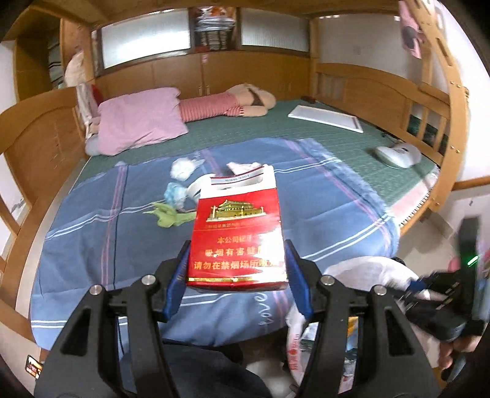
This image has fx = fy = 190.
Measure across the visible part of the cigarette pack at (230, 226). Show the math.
True size ≈ 5.3 cm
Endpoints: (193, 226), (281, 227)
Size in pixels = √((281 - 193)² + (227 - 226)²) = 88 px
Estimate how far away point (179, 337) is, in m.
0.240
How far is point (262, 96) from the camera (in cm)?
116.6
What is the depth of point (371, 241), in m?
0.371
